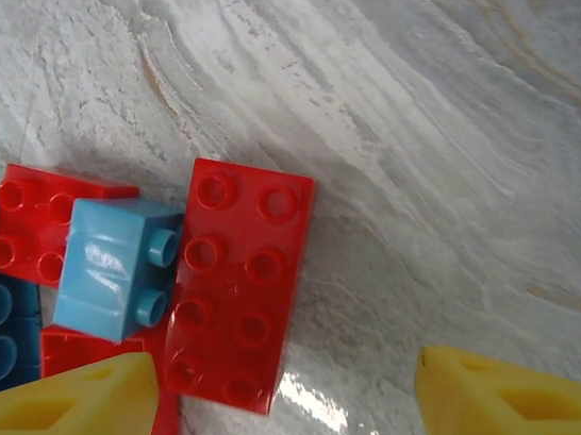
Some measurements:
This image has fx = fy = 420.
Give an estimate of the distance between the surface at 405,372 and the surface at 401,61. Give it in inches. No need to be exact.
4 in

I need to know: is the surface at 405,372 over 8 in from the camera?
no

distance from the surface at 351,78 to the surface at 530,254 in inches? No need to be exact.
3 in

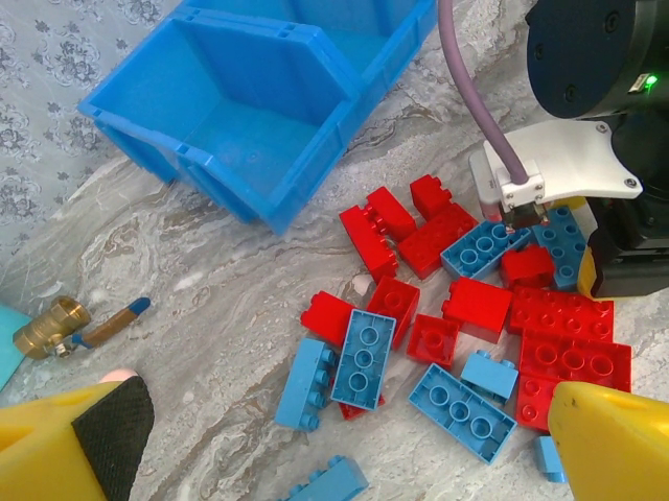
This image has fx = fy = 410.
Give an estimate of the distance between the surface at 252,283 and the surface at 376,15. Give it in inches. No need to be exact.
14 in

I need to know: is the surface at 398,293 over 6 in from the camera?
yes

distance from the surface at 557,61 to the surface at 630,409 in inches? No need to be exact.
5 in

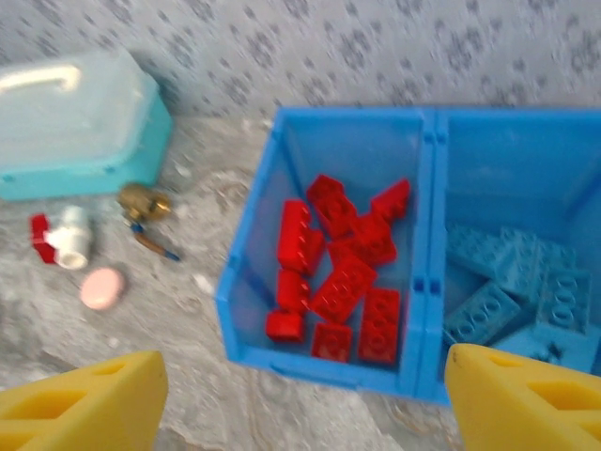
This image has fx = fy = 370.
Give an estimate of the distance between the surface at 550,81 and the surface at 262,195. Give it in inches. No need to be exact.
13 in

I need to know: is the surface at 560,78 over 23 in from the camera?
no

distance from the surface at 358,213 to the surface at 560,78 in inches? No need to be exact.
10 in

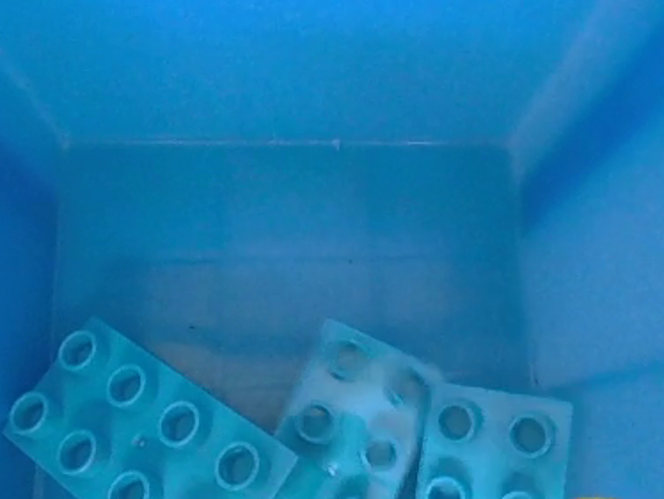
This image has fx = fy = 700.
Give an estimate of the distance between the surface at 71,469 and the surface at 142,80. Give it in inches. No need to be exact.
3 in

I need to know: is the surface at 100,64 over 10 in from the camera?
no

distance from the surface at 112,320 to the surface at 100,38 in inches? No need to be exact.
3 in

